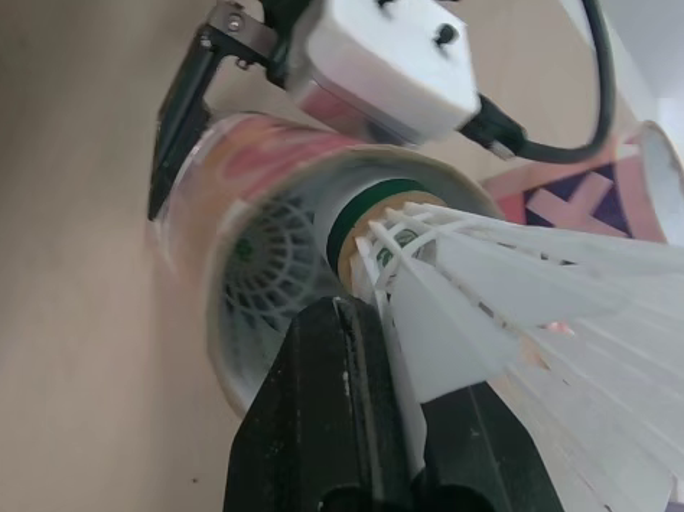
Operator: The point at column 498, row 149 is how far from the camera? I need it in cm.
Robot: 17.3 centimeters
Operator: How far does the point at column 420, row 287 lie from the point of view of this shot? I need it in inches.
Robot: 3.1 inches
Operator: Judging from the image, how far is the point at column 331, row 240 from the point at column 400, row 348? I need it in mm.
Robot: 46 millimeters
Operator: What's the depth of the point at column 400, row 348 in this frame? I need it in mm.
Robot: 72 millimeters
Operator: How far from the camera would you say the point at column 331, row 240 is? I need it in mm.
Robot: 114 millimeters
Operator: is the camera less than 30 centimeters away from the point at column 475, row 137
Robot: yep
